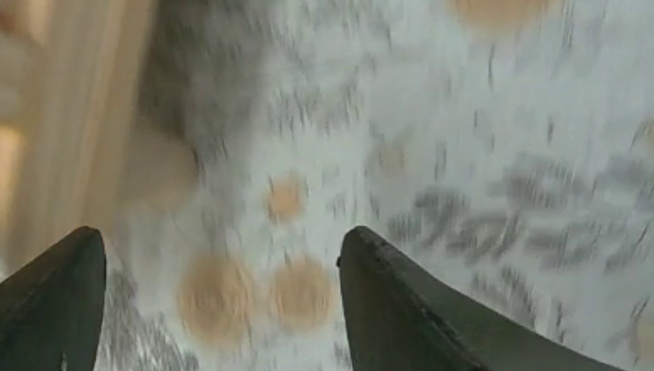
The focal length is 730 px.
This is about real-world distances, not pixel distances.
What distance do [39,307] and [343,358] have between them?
19.2 cm

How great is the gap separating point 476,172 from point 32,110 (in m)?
0.148

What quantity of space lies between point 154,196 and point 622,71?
0.596ft

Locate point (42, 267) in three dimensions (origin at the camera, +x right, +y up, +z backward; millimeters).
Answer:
(-46, -13, -112)

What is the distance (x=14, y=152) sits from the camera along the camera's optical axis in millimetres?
196

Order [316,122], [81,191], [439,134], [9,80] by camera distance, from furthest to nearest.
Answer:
[316,122] > [439,134] > [81,191] > [9,80]

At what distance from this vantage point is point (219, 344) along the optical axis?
0.304 metres

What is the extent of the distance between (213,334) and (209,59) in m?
0.119

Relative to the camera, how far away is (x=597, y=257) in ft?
0.786

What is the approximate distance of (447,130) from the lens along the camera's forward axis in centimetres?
26.5

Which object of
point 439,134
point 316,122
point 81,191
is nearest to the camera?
point 81,191

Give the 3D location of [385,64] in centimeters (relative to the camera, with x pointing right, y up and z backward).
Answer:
(2.1, 4.5, -27.8)

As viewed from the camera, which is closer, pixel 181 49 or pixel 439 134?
pixel 439 134

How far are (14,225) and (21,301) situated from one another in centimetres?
11.4

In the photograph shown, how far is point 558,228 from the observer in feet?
0.805

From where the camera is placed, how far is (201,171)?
1.036ft

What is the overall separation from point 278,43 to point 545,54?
4.16 inches

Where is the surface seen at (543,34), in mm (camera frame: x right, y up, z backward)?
(71, 50, -252)

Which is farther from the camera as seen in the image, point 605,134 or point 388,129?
point 388,129

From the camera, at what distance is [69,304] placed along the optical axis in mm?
107

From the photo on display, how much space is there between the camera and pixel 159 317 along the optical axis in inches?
12.60

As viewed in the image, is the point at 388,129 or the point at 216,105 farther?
the point at 216,105

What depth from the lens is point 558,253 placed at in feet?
0.803
